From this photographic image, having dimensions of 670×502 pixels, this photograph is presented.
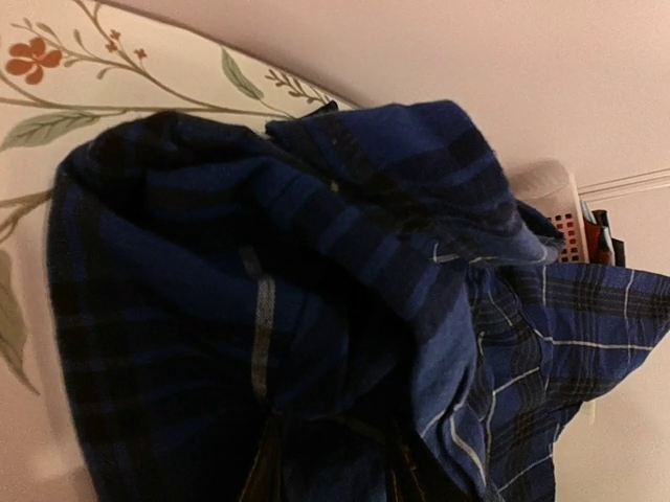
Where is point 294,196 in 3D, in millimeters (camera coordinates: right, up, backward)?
(-9, 12, -87)

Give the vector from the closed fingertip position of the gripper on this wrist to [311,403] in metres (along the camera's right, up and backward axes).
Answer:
(-0.006, 0.007, -0.001)

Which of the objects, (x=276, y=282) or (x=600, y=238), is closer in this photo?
(x=276, y=282)

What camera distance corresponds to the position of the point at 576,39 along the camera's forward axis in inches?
5.69

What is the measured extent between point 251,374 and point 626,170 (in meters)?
0.68

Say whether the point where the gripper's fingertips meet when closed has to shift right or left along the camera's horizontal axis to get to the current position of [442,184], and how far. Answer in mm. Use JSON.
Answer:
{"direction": "right", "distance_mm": 31}

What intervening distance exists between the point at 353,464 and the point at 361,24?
171 millimetres

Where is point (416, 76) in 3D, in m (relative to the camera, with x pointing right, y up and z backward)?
(0.049, 0.099, -0.189)

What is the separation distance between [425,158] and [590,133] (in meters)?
0.33

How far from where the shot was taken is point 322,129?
101 millimetres

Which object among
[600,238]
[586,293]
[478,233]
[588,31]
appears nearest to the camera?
[478,233]

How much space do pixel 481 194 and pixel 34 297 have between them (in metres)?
0.12

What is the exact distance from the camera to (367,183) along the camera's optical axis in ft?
0.33

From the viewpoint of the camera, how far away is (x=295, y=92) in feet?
0.49

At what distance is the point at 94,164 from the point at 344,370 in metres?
0.09

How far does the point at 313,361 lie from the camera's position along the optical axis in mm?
95

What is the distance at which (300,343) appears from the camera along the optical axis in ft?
0.31

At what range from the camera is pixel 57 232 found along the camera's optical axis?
0.225ft

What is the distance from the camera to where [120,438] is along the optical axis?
0.07 metres

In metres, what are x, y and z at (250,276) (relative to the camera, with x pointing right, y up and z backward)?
(-0.021, -0.008, -0.090)

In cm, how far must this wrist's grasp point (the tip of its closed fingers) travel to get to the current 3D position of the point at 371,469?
1.8

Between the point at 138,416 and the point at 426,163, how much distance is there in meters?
0.10

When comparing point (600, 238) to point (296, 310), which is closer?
point (296, 310)

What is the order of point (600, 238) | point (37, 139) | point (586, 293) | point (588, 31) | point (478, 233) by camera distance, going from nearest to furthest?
point (37, 139), point (478, 233), point (588, 31), point (586, 293), point (600, 238)

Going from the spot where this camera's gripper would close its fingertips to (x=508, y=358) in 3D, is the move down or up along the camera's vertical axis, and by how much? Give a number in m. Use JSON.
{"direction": "down", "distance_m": 0.046}

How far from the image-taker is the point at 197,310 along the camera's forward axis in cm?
8.5

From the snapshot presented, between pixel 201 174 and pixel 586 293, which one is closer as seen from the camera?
pixel 201 174
